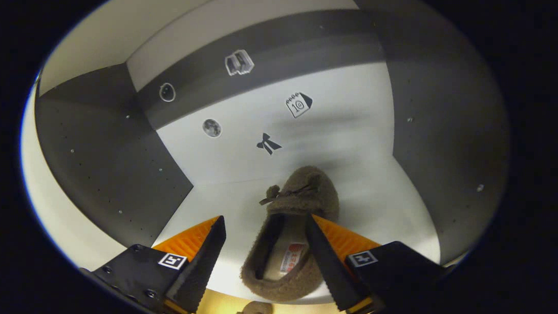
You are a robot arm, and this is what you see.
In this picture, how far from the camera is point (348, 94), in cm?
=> 23.6 cm.
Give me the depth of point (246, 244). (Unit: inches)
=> 8.5 in.
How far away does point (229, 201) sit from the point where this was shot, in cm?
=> 32.0 cm.
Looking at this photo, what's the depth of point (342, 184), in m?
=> 0.277 m.
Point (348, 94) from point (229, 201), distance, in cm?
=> 32.5 cm.
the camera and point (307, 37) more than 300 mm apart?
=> No.
